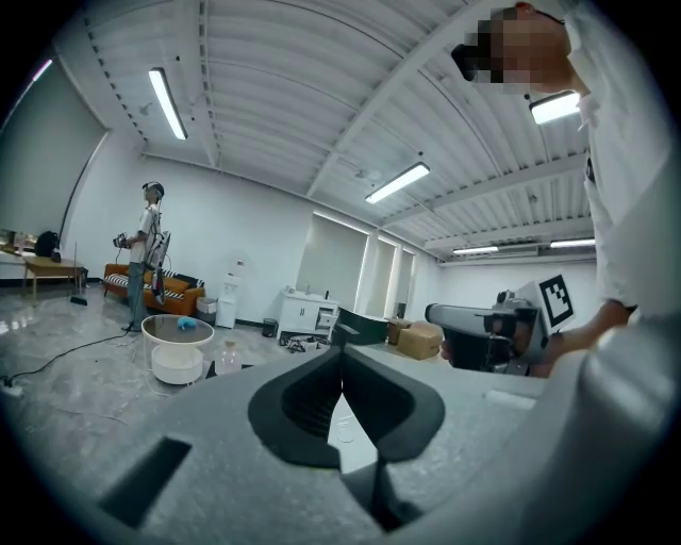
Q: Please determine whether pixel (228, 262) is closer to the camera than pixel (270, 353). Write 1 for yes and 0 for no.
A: 0
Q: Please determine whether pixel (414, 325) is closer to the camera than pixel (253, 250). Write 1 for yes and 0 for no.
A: 0
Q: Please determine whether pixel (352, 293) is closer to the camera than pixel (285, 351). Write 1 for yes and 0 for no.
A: 0
